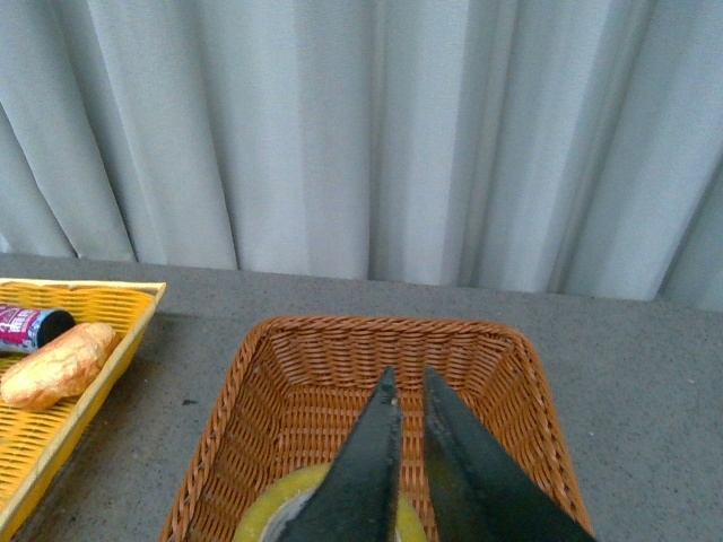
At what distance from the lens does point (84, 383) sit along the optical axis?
38.0cm

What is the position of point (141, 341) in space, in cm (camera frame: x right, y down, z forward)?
(-23.4, 6.9, 47.5)

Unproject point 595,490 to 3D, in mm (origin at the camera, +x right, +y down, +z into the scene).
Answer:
(175, 161, 334)

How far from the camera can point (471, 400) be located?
39.1cm

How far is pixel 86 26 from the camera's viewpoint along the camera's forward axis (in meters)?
0.447

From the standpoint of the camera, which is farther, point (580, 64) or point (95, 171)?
point (95, 171)

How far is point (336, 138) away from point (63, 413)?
1.179 ft

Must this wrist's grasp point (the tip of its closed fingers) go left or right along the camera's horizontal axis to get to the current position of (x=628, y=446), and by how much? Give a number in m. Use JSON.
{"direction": "right", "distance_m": 0.211}

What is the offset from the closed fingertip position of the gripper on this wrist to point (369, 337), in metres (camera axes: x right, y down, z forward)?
(-0.001, 0.030, 0.294)

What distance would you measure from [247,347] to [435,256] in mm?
263

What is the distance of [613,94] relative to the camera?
1.473 ft

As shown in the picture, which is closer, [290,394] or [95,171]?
[290,394]

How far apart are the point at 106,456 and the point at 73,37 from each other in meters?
0.416

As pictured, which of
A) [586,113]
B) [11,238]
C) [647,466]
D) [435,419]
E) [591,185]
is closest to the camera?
[435,419]

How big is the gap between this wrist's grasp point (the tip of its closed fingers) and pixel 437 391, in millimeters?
17

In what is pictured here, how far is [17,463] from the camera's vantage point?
351mm

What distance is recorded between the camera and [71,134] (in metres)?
0.493

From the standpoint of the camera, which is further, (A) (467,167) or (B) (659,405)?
(A) (467,167)

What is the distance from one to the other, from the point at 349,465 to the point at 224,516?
26.2 cm

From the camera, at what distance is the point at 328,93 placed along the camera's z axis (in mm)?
438

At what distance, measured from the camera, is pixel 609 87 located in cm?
44.1

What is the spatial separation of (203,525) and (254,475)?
0.060 m

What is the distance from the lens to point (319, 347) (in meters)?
0.401

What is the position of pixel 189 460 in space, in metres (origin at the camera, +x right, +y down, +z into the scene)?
(-0.139, 0.147, 0.358)

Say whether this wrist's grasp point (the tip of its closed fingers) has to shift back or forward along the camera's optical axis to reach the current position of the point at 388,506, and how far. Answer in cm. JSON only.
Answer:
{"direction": "back", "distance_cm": 3.1}

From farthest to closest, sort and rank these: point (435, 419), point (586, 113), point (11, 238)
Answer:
1. point (11, 238)
2. point (586, 113)
3. point (435, 419)

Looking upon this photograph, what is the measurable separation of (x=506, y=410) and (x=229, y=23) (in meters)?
0.429
